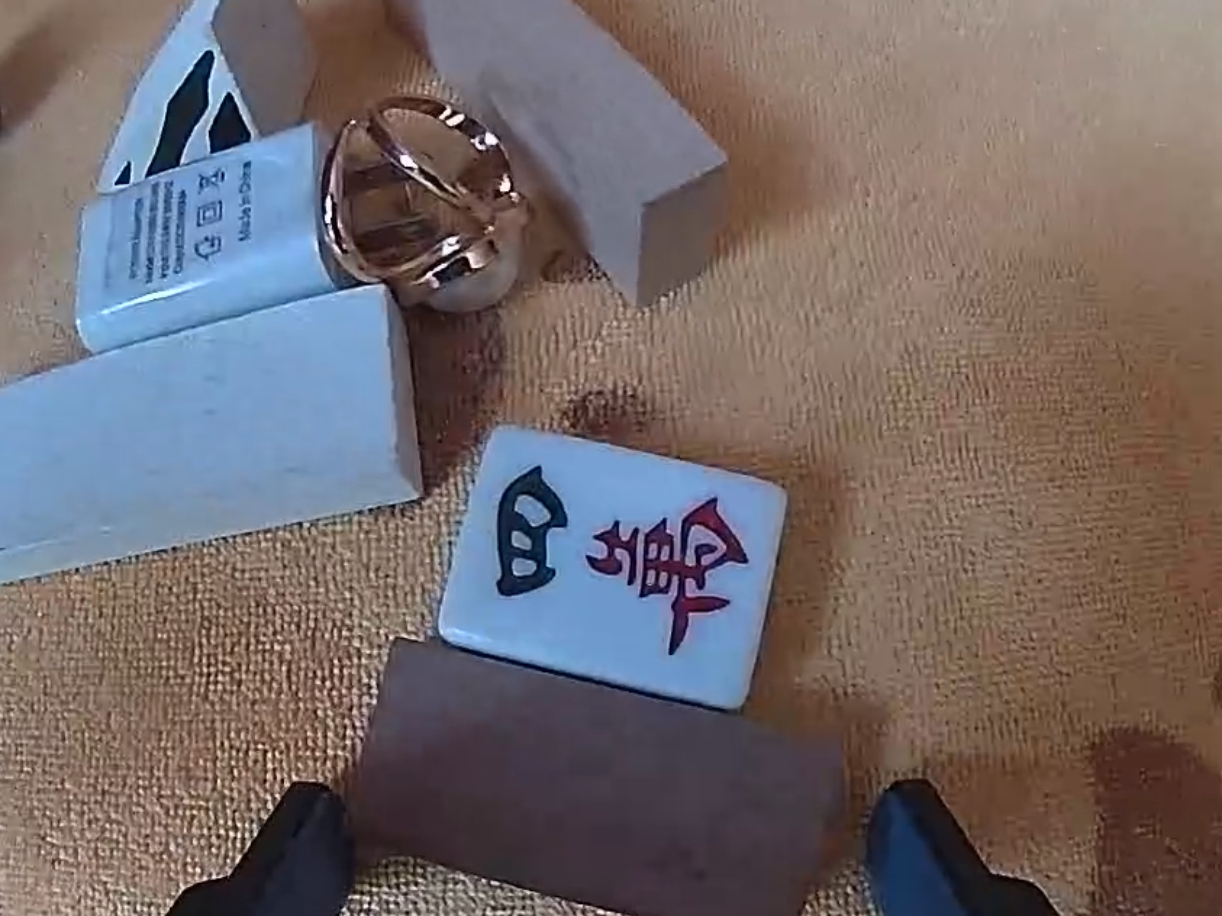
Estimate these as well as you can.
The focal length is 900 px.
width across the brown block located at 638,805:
2.7 cm
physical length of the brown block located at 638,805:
6.1 cm
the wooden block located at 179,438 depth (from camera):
11.7 cm
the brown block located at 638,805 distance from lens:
10.8 cm
